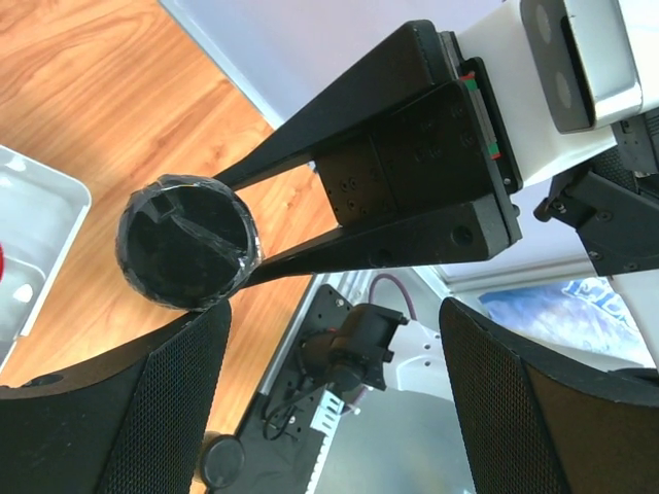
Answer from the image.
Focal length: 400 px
Input: Please report the left/right offset of the white divided plastic tray seen at <44, 203> from the gripper.
(A) left: 10.5 inches
(B) right: 10.5 inches
Output: A
Input: How far ahead along the tool axis is the white divided plastic tray seen at <44, 203> from the TCP?
(A) 1.7 inches
(B) 7.3 inches
(C) 3.6 inches
Output: B
